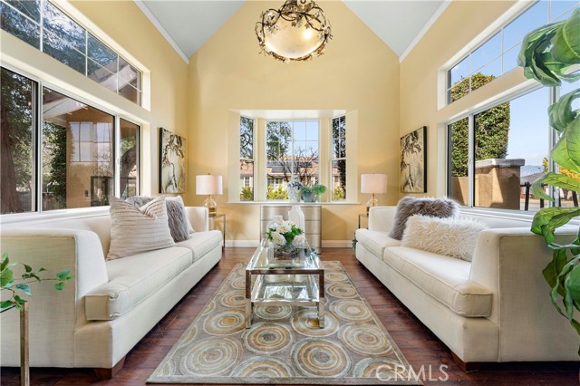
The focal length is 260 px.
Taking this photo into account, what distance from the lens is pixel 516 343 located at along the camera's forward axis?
138 centimetres

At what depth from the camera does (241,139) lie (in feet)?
15.7

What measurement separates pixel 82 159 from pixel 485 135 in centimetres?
421

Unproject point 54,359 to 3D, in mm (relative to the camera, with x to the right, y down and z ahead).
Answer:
(-1243, 879, 1349)

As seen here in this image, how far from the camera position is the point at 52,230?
137 centimetres

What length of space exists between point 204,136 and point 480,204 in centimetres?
419

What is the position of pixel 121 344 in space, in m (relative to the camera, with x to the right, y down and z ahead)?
(-0.93, 0.84, 1.41)

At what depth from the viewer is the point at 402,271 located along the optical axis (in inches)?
80.4

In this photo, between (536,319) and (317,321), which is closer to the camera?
(536,319)

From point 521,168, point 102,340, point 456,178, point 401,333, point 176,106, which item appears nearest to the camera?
point 102,340

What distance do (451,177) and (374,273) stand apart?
1.75 meters

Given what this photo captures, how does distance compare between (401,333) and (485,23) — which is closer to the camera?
(401,333)

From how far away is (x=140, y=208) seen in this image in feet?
7.75

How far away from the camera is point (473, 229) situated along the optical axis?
2094mm

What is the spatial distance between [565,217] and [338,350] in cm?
140

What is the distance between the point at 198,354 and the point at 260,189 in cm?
352

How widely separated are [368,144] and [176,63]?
11.3ft

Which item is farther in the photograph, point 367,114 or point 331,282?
point 367,114

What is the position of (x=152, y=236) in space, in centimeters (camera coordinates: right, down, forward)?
(-119, 38, 220)

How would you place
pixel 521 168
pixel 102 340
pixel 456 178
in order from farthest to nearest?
pixel 456 178 > pixel 521 168 > pixel 102 340

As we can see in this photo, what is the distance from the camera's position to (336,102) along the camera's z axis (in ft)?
14.7

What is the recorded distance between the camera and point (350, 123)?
15.1 feet

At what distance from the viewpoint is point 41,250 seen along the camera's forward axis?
1331 millimetres
